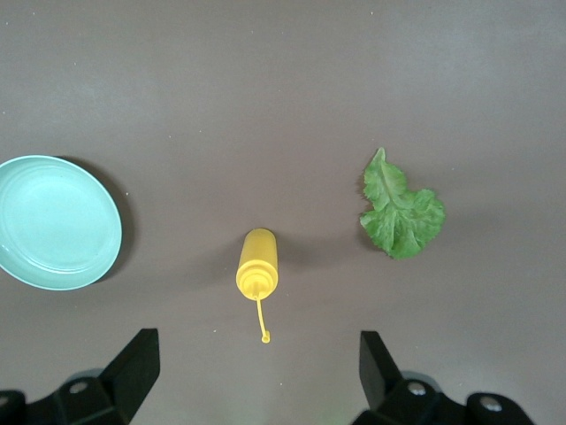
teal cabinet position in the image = not in frame
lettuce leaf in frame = Y
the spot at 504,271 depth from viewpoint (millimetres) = 551
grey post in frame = N
